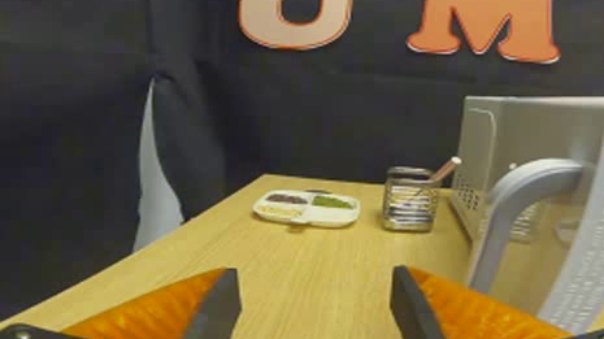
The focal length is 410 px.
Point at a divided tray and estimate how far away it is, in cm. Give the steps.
Pixel: (307, 207)
Edges: (254, 203), (360, 212)
Apparent size = sqrt((360 - 254)^2 + (212 - 203)^2) = 106 px
True size ≈ 16.6 cm
Distance from the camera = focal length * true size / apparent size = 410 * 16.6 / 106 = 64.2 cm
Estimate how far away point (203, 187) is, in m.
1.094
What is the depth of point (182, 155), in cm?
107.0
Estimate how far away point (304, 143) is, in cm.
101.6
